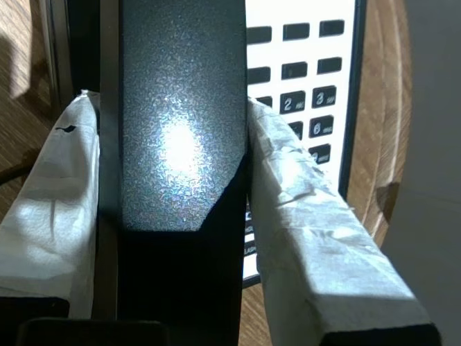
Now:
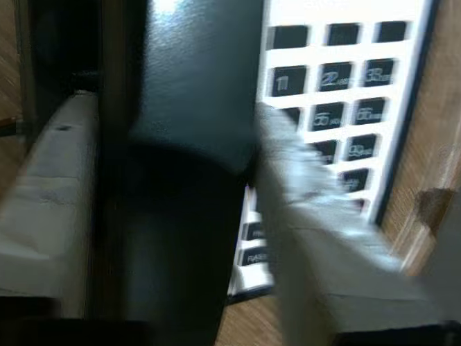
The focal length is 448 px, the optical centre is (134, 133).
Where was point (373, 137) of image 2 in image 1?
[328, 146]
